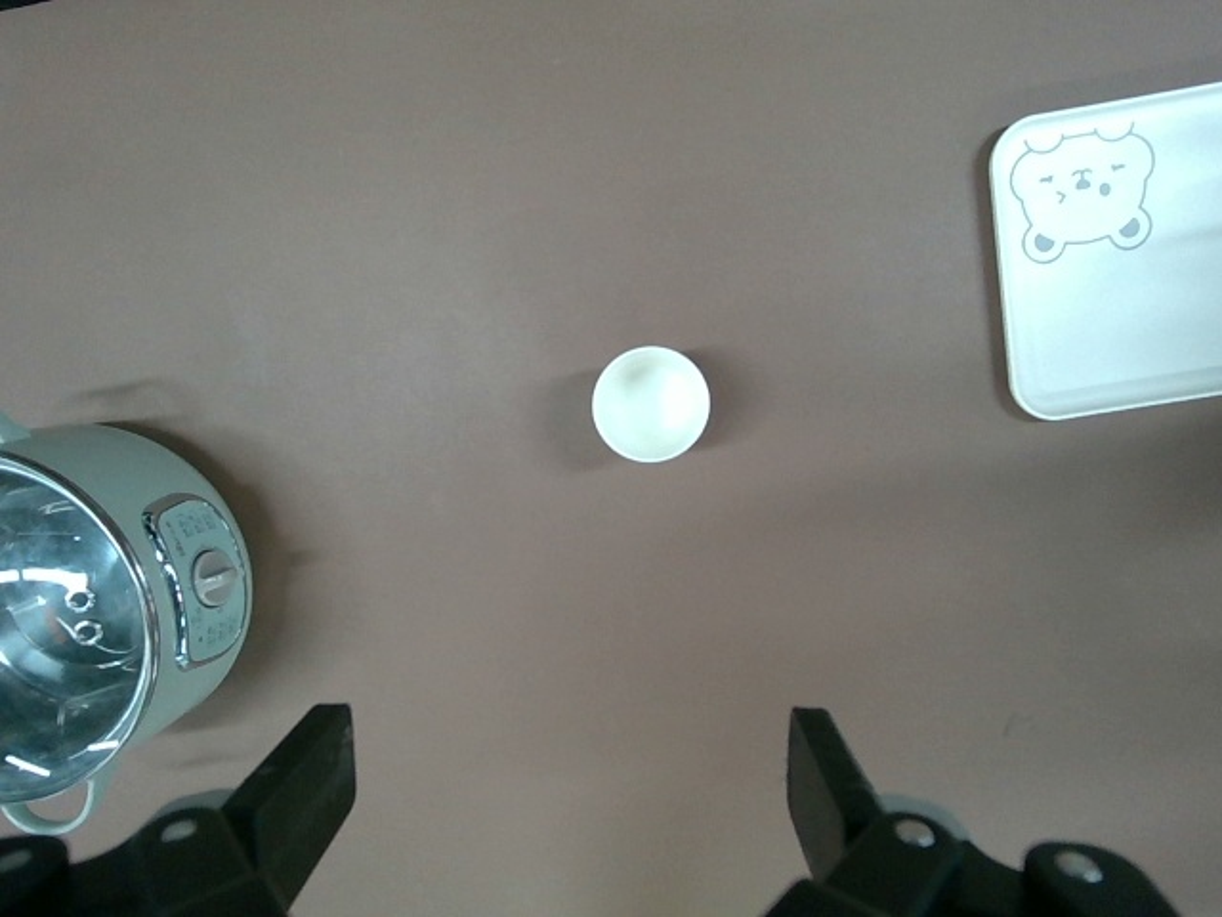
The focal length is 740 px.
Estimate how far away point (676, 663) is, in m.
0.602
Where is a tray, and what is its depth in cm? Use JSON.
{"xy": [1104, 190], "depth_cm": 53.9}
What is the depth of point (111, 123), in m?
0.564
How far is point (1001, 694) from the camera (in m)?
0.594
